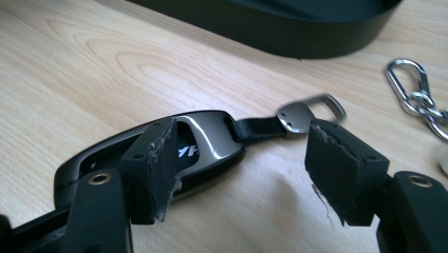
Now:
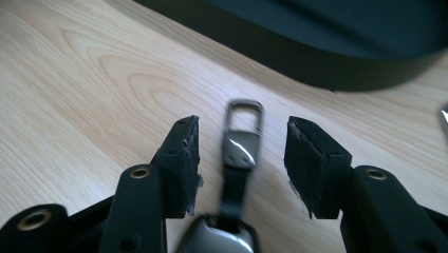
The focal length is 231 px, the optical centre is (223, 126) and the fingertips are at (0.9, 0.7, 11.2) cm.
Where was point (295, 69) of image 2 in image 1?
[266, 40]
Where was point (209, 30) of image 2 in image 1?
[189, 14]
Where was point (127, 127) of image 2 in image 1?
[116, 94]
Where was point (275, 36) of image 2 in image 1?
[246, 10]
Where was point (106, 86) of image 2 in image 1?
[94, 63]
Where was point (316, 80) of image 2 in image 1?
[285, 51]
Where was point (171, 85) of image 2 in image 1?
[157, 60]
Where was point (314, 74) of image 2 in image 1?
[282, 43]
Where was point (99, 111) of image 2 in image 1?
[88, 83]
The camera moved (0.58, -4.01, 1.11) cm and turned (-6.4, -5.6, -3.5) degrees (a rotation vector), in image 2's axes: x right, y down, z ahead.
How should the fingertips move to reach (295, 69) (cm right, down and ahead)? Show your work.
In image 1: (266, 40)
Lens distortion: small
Corrected for the turn = (266, 40) rotated by (6.4, 5.6, 3.5) degrees = (299, 10)
Disparity in y = 10 − 69 = -59 px
Pixels from centre = 10 − 126 = -116 px
Depth = (focal length × move down − pixels from centre × move ahead) / disparity = (231 × (-4.01) − (-116) × 1.11) / (-59) = (-926.31 − (-128.76)) / (-59) = -797.55 / (-59) = 13.5 cm
Right of the camera = (x − centre x) × depth / focal length = (295 − 223) × 13.5 / 231 = 4.2 cm
Down from the camera = (y − centre y) × depth / focal length = (69 − 126) × 13.5 / 231 = -3.3 cm
Offset = (right, down, depth) − fingertips = (4.2, -3.3, 13.5) − (0.9, 0.7, 11.2) = (3.3, -4.0, 2.3) cm
Between the fingers? no
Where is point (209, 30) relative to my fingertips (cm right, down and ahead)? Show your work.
In image 1: (189, 14)
Lens distortion: small
Corrected for the turn = (189, 14) rotated by (6.4, 5.6, 3.5) degrees = (218, -20)
Disparity in y = -20 − 30 = -50 px
Pixels from centre = -20 − 126 = -146 px
Depth = (focal length × move down − pixels from centre × move ahead) / disparity = (231 × (-4.01) − (-146) × 1.11) / (-50) = (-926.31 − (-162.06)) / (-50) = -764.25 / (-50) = 15.3 cm
Right of the camera = (x − centre x) × depth / focal length = (209 − 223) × 15.3 / 231 = -0.9 cm
Down from the camera = (y − centre y) × depth / focal length = (30 − 126) × 15.3 / 231 = -6.4 cm
Offset = (right, down, depth) − fingertips = (-0.9, -6.4, 15.3) − (0.9, 0.7, 11.2) = (-1.8, -7.1, 4.1) cm
Between the fingers? no
